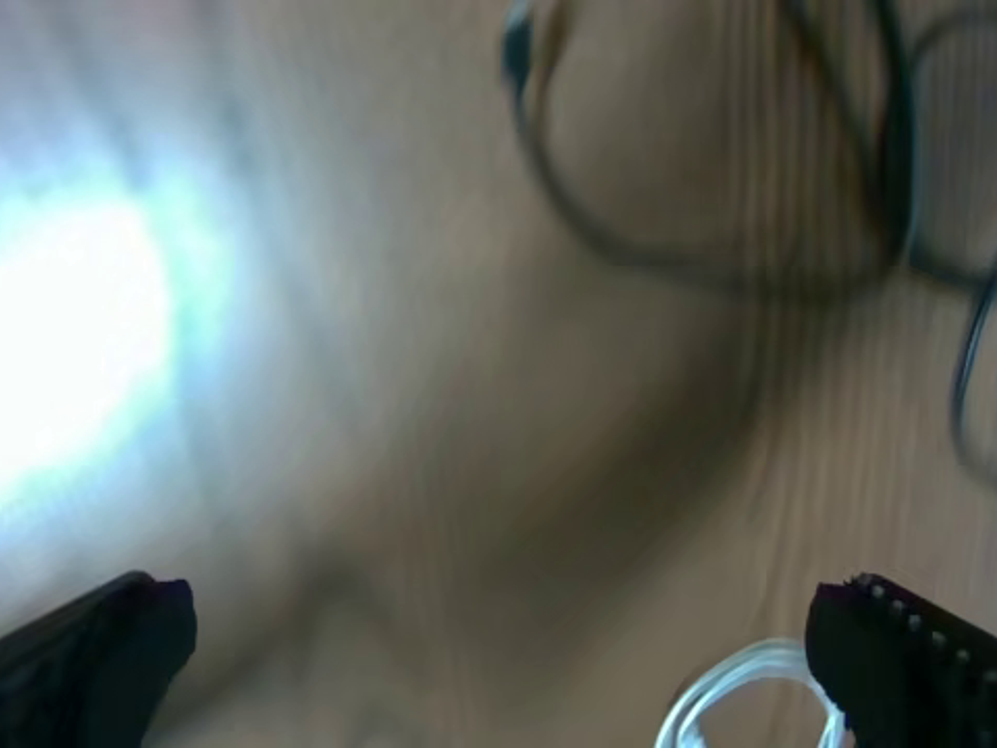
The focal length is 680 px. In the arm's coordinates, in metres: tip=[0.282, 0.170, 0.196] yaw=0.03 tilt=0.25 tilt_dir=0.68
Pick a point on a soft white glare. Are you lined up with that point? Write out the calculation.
Soft white glare: pixel (32, 350)
Spot straight below the gripper: (408, 310)
Error right in the picture ≈ -0.149 m
Error up in the picture ≈ -0.011 m
Picture right, in the arm's axes = (cos(yaw), sin(yaw)) = (cos(0.03), sin(0.03)) = (1.000, 0.030)
Picture up, in the arm's axes = (-sin(yaw), cos(yaw)) = (-0.030, 1.000)
Move = error right * picture right + error up * picture up = -0.149 * (1.000, 0.030) + (-0.011) * (-0.030, 1.000) = (-0.149, -0.015) m
Target = tip + move = (0.282, 0.170) + (-0.149, -0.015) = (0.133, 0.155) m
Distance to move = sqrt((-0.149)^2 + (-0.015)^2) = 0.150 m
Lined up (within 0.02 m)? 0.150 >= 0.02, so no
